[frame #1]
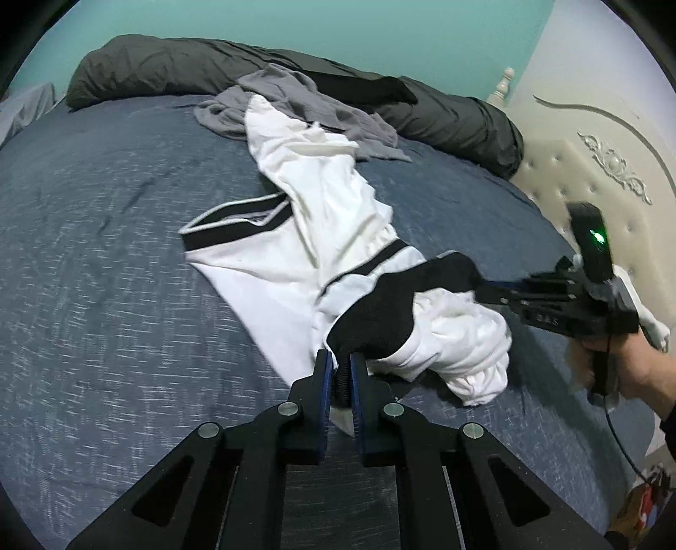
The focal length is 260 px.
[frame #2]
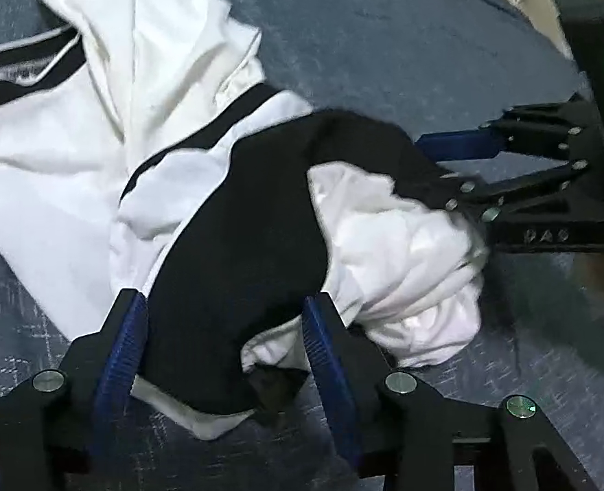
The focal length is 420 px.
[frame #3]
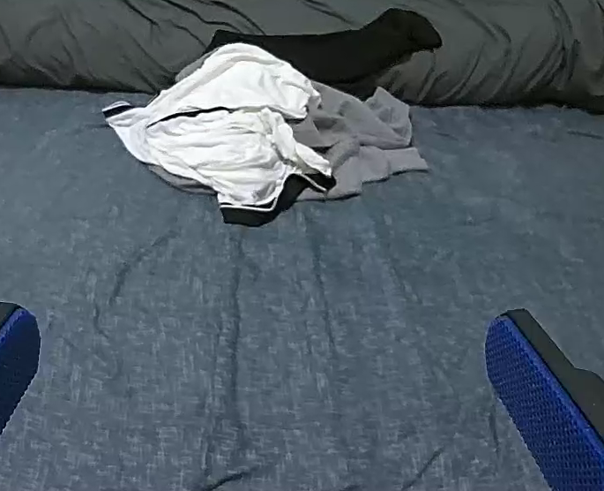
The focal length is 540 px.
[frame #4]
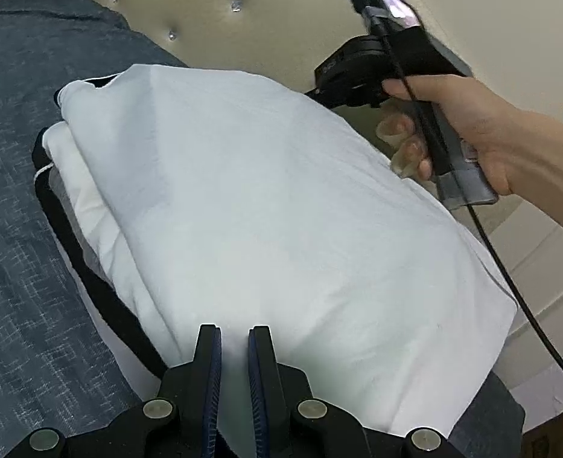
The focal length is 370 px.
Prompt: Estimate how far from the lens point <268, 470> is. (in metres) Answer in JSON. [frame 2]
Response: {"value_m": 0.153}

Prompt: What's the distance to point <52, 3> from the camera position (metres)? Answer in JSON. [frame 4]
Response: {"value_m": 0.528}

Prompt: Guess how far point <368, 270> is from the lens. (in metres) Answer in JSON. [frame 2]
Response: {"value_m": 0.161}

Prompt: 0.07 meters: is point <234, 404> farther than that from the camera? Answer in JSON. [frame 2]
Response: {"value": true}

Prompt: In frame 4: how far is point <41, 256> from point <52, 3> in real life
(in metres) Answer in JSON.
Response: {"value_m": 0.584}

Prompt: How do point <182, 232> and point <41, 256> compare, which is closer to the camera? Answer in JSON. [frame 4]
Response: {"value": "point <182, 232>"}

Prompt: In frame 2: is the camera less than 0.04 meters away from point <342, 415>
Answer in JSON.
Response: {"value": false}

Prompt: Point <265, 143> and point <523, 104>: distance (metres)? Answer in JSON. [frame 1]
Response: {"value_m": 1.203}

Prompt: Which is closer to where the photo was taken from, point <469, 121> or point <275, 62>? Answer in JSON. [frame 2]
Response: {"value": "point <275, 62>"}

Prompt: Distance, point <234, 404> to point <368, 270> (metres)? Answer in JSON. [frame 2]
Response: {"value_m": 0.069}

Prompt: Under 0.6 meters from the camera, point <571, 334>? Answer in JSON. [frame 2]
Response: {"value": true}

